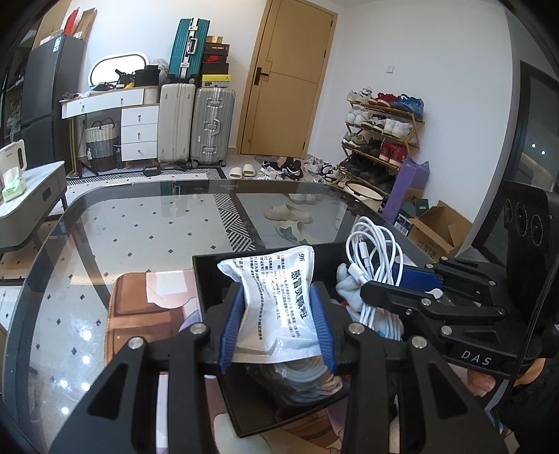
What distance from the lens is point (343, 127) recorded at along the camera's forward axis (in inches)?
81.61

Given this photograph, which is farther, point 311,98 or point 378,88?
point 311,98

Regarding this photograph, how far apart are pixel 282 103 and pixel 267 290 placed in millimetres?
2586

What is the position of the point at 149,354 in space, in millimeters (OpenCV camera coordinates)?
(-52, 49, 64)

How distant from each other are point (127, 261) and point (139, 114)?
1.80 meters

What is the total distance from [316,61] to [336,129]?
0.95m

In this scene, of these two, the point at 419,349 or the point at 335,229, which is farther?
the point at 335,229

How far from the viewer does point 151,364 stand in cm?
6.2

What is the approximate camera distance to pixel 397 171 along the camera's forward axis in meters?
1.37

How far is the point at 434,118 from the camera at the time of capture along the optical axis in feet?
3.72

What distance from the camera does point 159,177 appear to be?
1490mm

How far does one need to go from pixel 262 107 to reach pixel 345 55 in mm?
1195

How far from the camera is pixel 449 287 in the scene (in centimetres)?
13.5

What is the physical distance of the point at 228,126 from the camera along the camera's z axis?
5.594 feet

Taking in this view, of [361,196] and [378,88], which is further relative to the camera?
[378,88]

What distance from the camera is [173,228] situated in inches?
11.62

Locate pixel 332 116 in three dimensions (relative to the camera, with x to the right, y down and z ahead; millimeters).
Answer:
(629, -1356, 2188)

